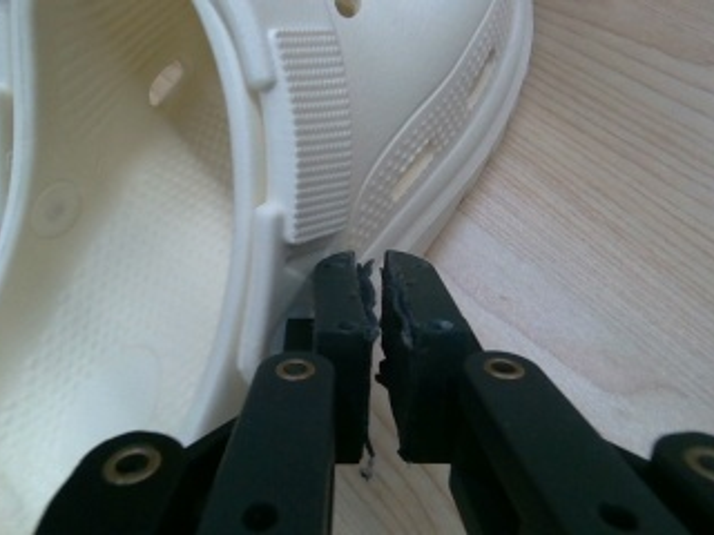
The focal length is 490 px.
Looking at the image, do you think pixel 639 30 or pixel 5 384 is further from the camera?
pixel 639 30

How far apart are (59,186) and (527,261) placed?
5.30 inches

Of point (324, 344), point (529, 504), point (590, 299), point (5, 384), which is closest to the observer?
point (529, 504)

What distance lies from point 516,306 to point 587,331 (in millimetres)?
20

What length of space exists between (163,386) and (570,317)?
0.121 m

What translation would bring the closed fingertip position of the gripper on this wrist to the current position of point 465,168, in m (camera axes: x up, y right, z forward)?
(0.036, 0.029, 0.033)

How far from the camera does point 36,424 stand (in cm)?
12.0

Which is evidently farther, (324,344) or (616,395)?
(616,395)

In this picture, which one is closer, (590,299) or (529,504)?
(529,504)

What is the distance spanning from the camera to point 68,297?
13.7cm

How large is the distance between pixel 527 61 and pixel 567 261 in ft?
0.235

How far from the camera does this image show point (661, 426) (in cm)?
13.2

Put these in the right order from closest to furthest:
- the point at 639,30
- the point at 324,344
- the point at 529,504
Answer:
the point at 529,504 < the point at 324,344 < the point at 639,30

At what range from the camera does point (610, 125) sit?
161 mm

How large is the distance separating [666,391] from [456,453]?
0.089 m

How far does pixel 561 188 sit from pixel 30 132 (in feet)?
0.484

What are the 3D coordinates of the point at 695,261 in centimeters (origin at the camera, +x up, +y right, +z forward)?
(0.2, 9.7, 14.4)

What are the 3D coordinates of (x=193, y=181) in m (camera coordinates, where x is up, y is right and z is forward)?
(0.029, -0.056, 0.162)

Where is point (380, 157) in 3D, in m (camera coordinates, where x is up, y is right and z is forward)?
(0.023, 0.005, 0.100)

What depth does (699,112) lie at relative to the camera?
0.157 m

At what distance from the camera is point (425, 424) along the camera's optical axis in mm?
77

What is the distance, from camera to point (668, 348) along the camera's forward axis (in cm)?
13.8

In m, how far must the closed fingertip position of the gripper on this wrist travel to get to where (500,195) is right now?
0.071

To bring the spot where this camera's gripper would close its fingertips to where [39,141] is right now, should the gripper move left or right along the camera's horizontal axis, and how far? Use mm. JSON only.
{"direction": "left", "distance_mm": 75}

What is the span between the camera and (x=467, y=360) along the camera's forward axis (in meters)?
0.073

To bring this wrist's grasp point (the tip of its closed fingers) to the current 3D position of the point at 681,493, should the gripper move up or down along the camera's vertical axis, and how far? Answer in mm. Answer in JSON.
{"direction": "down", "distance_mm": 19}

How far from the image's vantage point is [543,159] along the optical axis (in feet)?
0.530
